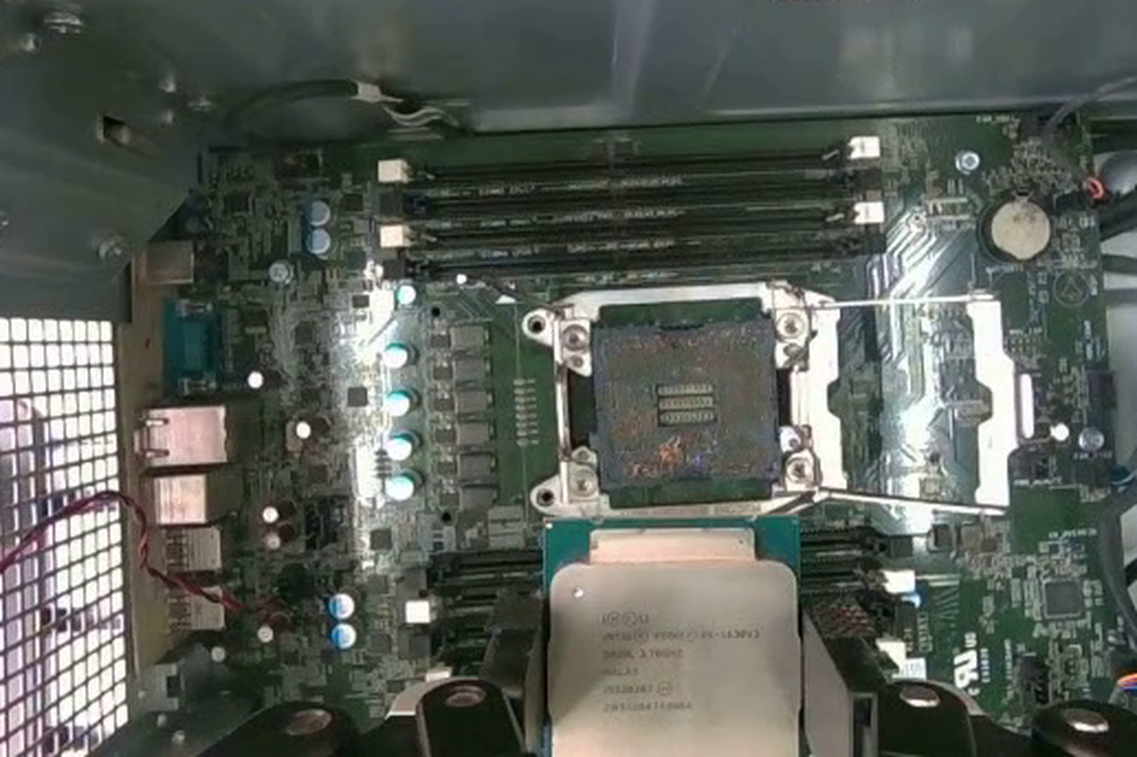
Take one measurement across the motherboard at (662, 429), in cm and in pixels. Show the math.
True span: about 29.9 cm
Edges: (165, 443), (1108, 418)
Span in pixels = sqrt((1108 - 165)^2 + (443 - 418)^2) = 943 px
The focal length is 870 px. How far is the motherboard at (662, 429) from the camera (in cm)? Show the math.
Depth = focal length * true span / span in pixels = 870 * 29.9 / 943 = 27.6 cm
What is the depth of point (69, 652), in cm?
21.5
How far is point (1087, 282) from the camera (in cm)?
29.2
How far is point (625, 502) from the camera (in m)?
0.283
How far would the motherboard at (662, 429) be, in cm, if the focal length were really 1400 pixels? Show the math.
Depth = focal length * true span / span in pixels = 1400 * 29.9 / 943 = 44.4 cm
